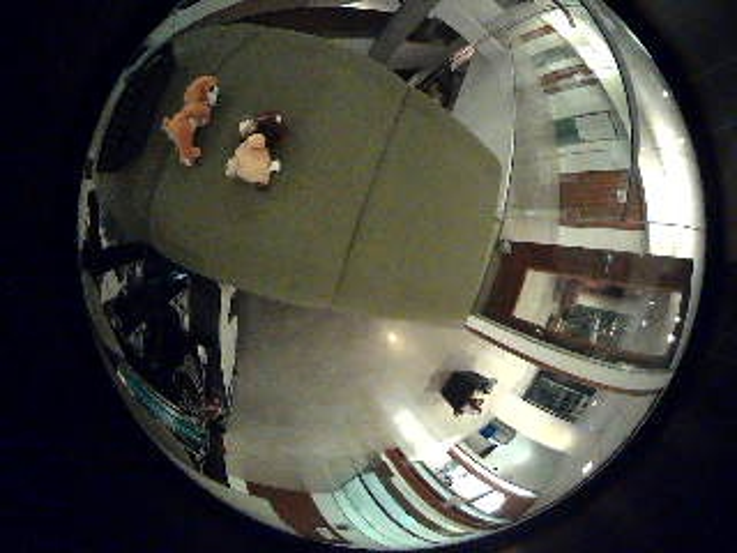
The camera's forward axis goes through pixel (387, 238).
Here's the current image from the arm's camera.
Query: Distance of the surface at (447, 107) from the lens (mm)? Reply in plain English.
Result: The z-distance from the camera to the surface at (447, 107) is 3824 mm.
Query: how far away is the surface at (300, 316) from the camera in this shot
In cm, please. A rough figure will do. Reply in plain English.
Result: The distance between the lens and the surface at (300, 316) is 77 cm.
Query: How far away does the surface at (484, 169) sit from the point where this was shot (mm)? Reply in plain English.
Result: The camera sees the surface at (484, 169) at a depth of 656 mm.
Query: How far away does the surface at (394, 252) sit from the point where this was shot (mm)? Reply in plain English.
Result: The surface at (394, 252) sits 478 mm from the camera.
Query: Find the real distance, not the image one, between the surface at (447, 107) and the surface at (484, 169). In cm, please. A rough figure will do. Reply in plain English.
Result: The estimated distance from the surface at (484, 169) to the surface at (447, 107) is 461 cm.
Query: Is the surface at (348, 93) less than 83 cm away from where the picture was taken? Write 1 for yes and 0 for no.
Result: 1
